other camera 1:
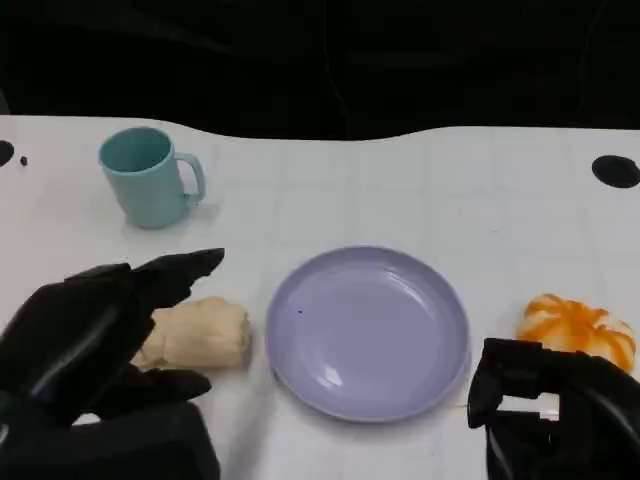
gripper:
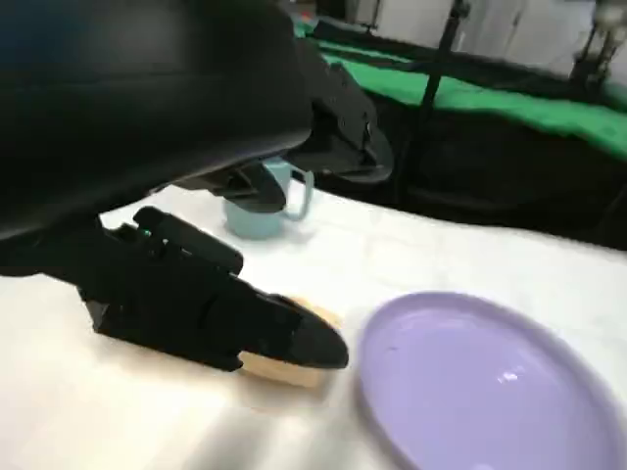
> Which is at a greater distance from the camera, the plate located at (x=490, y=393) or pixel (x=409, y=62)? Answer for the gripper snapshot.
Pixel (x=409, y=62) is further away.
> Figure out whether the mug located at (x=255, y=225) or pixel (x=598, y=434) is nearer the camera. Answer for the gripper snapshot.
Should be pixel (x=598, y=434).
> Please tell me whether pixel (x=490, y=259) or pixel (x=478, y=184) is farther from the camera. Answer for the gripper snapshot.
Pixel (x=478, y=184) is the farther one.
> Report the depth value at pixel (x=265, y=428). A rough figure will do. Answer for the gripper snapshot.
Roughly 10 inches from the viewpoint.
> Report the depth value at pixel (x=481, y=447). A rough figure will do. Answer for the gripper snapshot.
The depth is 10 inches.
